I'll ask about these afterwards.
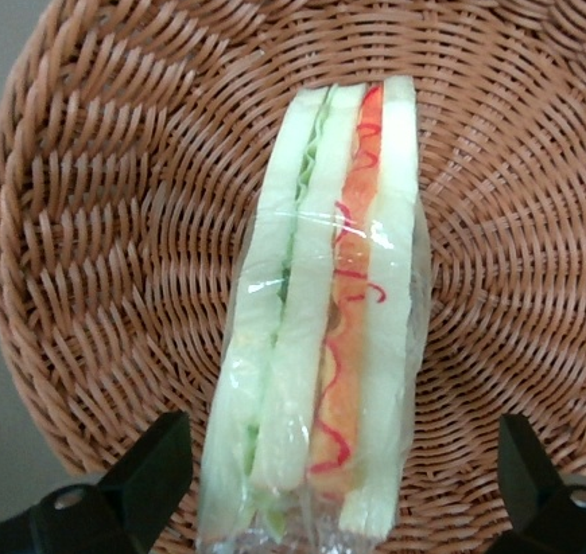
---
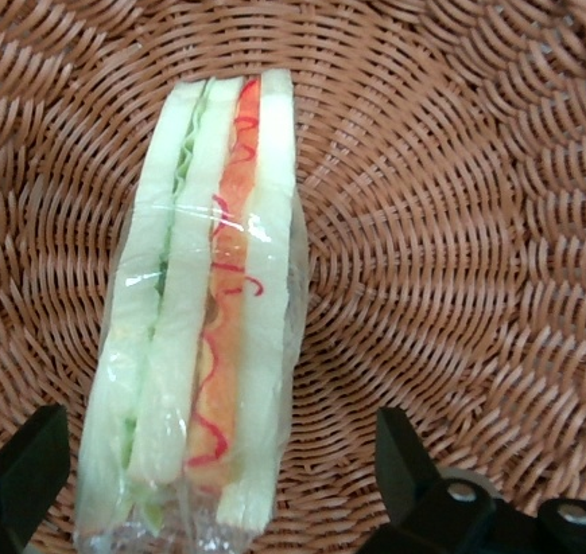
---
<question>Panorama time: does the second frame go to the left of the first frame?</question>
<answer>no</answer>
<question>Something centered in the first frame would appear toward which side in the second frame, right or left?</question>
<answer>left</answer>
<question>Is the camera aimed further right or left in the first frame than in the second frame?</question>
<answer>left</answer>
